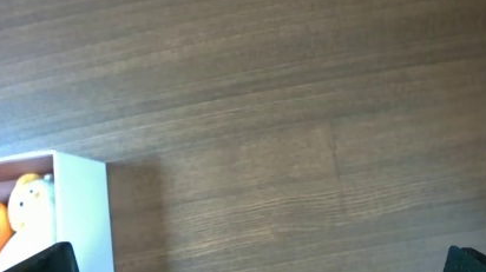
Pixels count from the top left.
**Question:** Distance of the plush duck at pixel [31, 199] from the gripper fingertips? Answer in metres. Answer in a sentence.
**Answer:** Measured from the fingertips, the plush duck at pixel [31, 199] is 0.338 metres away.

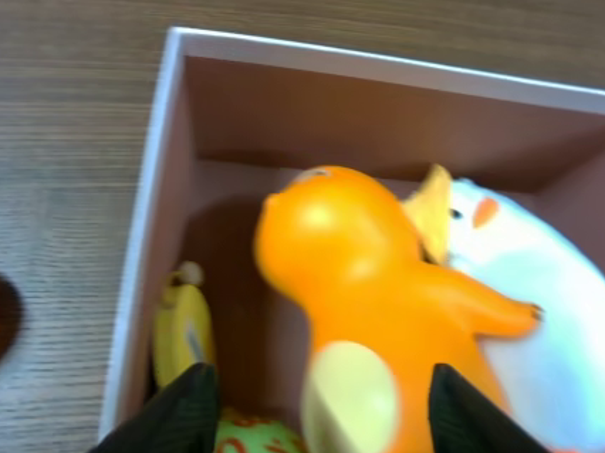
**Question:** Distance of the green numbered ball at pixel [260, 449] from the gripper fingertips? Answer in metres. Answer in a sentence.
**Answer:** Measured from the fingertips, the green numbered ball at pixel [260, 449] is 0.070 metres away.

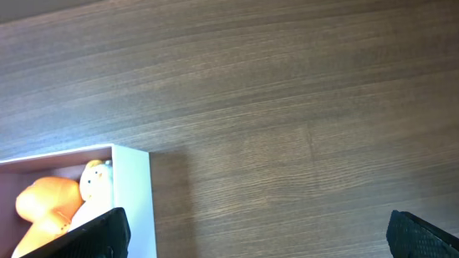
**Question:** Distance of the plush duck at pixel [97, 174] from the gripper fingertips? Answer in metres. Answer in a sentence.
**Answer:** Measured from the fingertips, the plush duck at pixel [97, 174] is 0.339 metres away.

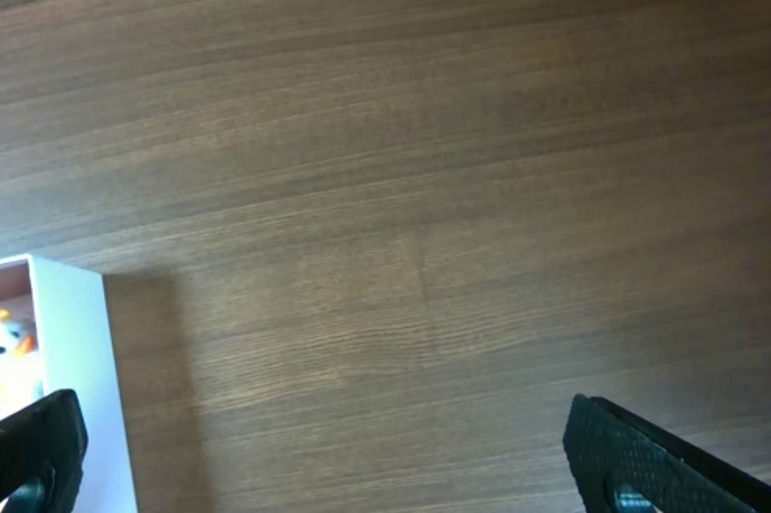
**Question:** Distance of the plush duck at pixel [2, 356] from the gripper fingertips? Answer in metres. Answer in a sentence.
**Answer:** Measured from the fingertips, the plush duck at pixel [2, 356] is 0.337 metres away.

